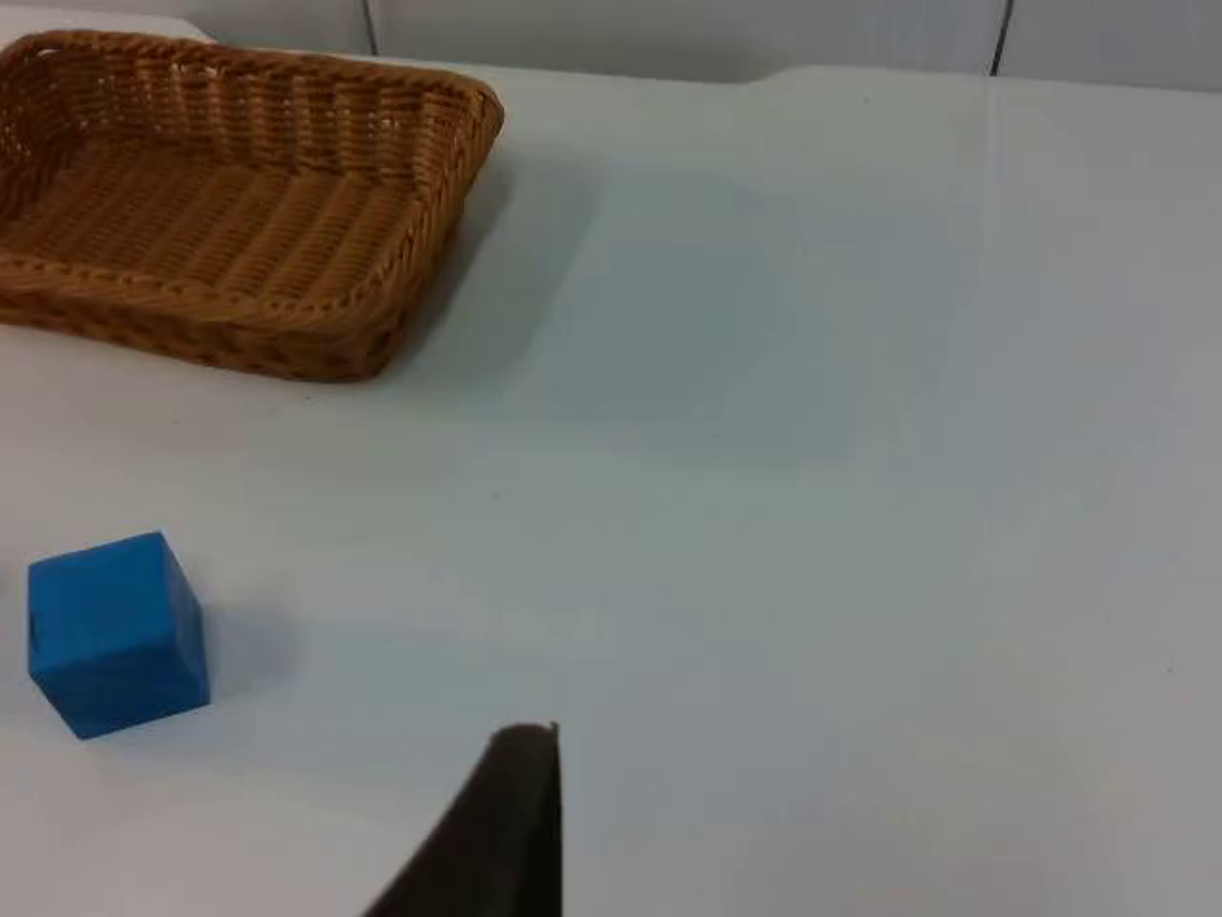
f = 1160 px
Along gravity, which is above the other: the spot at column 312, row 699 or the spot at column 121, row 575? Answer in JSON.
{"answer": "spot at column 121, row 575"}
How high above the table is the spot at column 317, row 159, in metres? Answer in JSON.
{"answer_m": 0.02}
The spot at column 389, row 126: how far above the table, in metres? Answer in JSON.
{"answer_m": 0.04}
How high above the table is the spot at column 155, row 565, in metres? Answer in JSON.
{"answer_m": 0.05}
